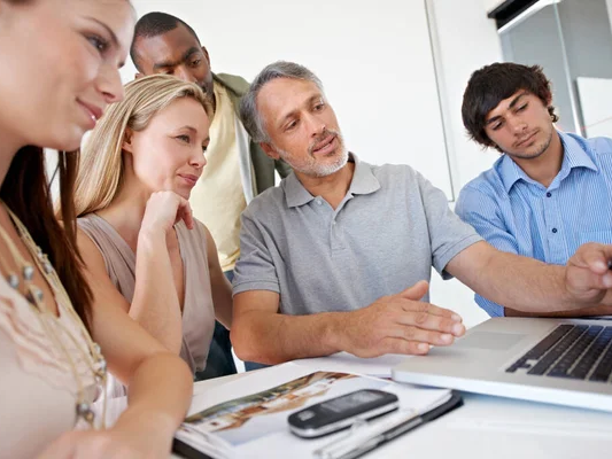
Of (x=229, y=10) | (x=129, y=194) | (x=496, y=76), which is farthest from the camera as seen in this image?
(x=229, y=10)

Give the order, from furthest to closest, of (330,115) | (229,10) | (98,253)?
(229,10), (330,115), (98,253)

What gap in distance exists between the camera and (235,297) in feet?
4.19

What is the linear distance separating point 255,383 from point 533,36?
3086 millimetres

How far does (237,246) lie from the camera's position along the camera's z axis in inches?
75.3

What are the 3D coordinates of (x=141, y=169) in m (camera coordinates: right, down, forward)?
(-0.42, -0.15, 1.28)

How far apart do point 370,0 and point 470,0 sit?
2.37 feet

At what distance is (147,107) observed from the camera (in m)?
1.27

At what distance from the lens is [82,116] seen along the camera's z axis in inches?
23.1

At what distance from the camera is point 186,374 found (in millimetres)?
698

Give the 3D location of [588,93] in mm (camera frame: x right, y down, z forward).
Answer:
(1584, -763, 2741)

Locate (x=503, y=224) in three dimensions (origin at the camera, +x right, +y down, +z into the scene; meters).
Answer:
(0.68, -0.02, 1.70)

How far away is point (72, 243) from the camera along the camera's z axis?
76 centimetres

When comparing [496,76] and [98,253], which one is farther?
[496,76]

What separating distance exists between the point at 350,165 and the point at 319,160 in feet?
0.41

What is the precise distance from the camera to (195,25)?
269 cm

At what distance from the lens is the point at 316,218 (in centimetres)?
139

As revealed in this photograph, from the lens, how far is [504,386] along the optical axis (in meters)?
0.57

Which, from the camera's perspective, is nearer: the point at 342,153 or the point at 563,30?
the point at 342,153

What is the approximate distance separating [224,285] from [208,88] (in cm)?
88

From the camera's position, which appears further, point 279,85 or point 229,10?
point 229,10

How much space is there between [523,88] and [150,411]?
73.9 inches

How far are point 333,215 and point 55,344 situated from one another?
0.89 metres
